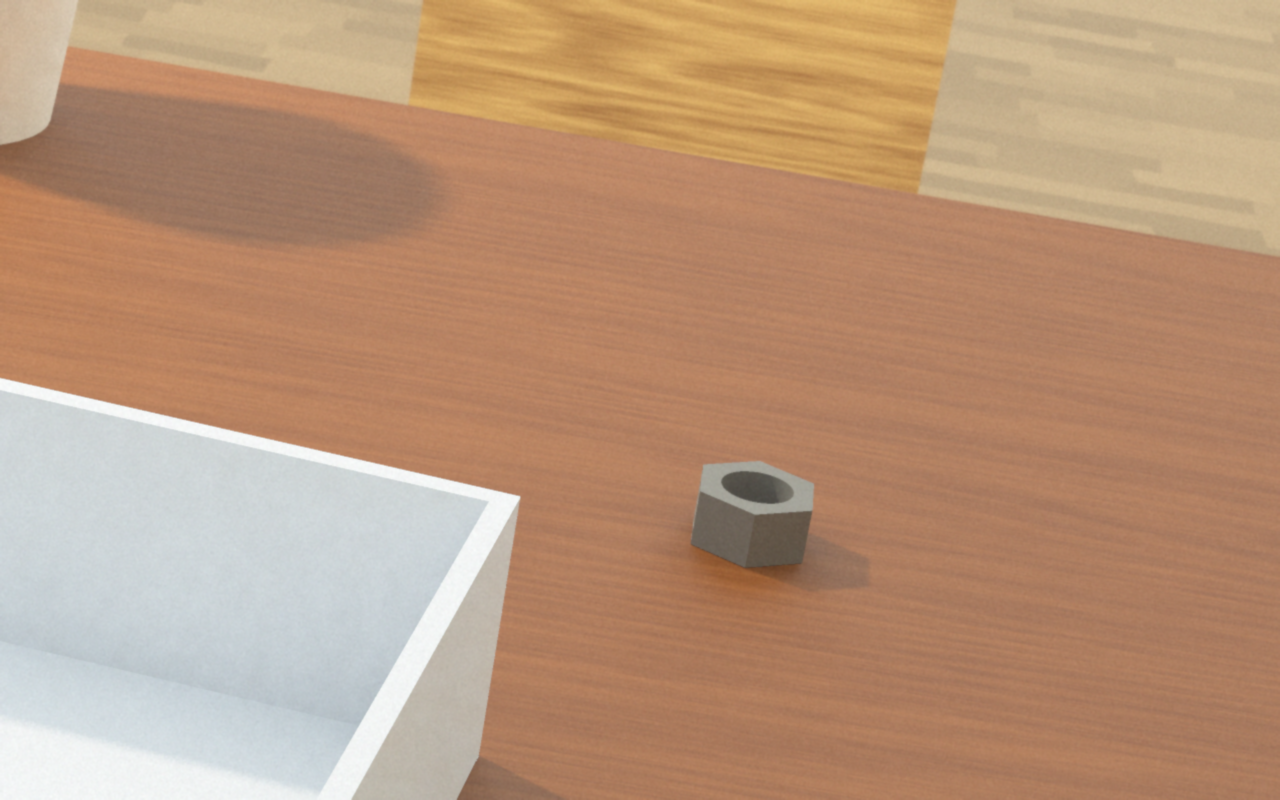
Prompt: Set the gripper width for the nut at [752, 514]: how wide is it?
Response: Approx. 2.6 centimetres.

